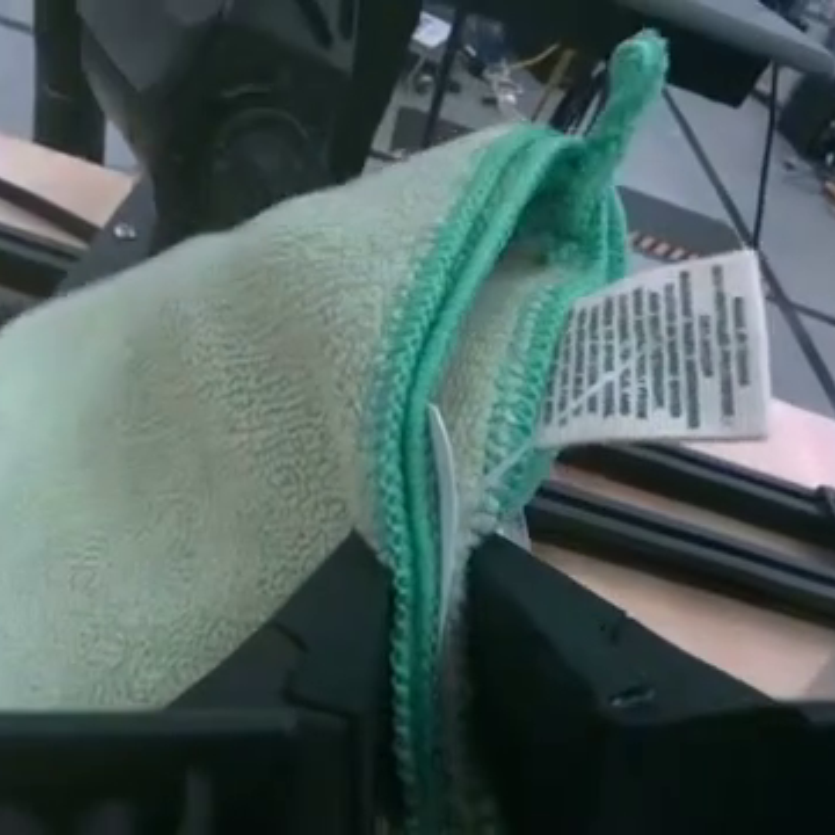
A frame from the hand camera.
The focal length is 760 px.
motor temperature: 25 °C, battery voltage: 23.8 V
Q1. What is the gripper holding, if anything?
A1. It is holding a pale green cloth by its green stitched edge.

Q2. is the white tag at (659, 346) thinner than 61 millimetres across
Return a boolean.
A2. true

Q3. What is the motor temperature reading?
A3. The motor temperature is 25 °C.

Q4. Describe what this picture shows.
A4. A black gripper pinches a fuzzy, light-coloured cloth with green edging and a printed label, with black equipment and a grey floor behind it.

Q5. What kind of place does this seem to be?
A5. A cluttered workshop or lab

